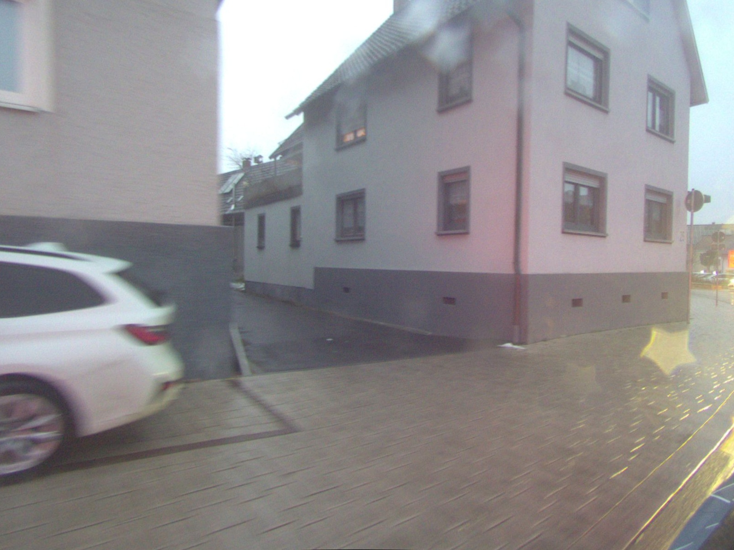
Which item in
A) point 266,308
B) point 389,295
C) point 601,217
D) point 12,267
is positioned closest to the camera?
point 12,267

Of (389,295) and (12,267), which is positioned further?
(389,295)

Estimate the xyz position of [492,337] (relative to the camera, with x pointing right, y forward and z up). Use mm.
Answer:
(2547, 9273, -1221)

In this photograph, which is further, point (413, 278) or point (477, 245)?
point (413, 278)

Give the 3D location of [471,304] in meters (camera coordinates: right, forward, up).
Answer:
(2.25, 9.83, -0.60)

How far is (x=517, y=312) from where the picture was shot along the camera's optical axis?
8.81 m

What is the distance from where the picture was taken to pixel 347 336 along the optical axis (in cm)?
908

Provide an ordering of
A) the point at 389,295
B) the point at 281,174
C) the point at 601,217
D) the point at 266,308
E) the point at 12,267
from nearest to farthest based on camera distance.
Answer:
1. the point at 12,267
2. the point at 601,217
3. the point at 389,295
4. the point at 266,308
5. the point at 281,174

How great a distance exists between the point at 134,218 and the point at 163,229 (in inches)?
12.4

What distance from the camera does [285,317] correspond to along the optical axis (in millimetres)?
11922

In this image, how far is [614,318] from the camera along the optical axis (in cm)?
1078

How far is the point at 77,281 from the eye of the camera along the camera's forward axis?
3.11 m

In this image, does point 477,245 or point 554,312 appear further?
point 477,245

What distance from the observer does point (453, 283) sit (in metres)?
10.2

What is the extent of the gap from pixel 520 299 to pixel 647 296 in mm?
5274

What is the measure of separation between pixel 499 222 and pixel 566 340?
259cm

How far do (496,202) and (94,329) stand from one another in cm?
796

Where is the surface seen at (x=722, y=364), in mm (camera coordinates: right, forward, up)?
(5705, 7426, -1389)

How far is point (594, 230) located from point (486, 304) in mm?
2969

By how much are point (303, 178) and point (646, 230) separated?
1066 centimetres

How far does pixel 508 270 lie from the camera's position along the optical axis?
362 inches

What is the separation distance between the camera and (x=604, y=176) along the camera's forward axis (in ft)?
34.9

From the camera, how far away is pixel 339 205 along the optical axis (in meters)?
14.3
